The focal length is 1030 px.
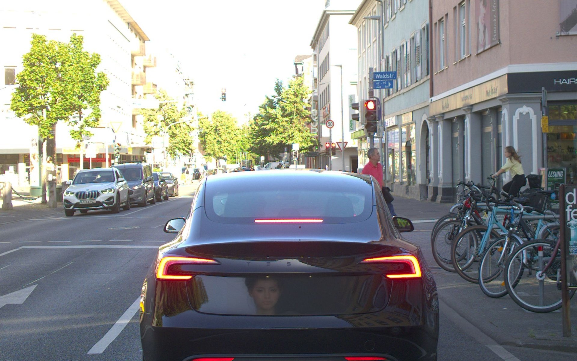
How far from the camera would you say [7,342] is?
8787mm

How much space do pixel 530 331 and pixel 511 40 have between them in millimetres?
19971

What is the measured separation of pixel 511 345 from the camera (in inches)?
336

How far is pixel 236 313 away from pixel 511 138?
903 inches

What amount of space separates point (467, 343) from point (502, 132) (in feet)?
72.4

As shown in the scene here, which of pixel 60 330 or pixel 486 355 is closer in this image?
pixel 486 355

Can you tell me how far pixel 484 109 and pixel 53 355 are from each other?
82.2 ft

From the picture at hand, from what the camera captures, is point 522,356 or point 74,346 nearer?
point 522,356

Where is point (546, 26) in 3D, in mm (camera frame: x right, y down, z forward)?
(6808, -3929, 27006)

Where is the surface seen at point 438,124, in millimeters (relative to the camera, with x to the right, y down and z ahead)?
(5983, -2054, 40411)

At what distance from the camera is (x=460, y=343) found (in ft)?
28.2

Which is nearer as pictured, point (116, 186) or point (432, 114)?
point (116, 186)

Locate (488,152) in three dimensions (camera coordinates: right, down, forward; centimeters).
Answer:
(633, -75, 3228)

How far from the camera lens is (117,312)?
34.8 feet

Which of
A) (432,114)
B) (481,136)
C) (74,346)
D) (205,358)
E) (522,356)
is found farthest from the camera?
(432,114)

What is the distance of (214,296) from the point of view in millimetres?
5782

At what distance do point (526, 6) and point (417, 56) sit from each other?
59.7 ft

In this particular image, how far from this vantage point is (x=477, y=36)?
3278 cm

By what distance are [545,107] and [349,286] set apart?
2237 cm

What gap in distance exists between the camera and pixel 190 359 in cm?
573

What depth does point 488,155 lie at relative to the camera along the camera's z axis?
32.3 meters

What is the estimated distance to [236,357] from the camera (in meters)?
5.67

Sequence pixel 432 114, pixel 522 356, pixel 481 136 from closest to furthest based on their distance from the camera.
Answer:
pixel 522 356 < pixel 481 136 < pixel 432 114
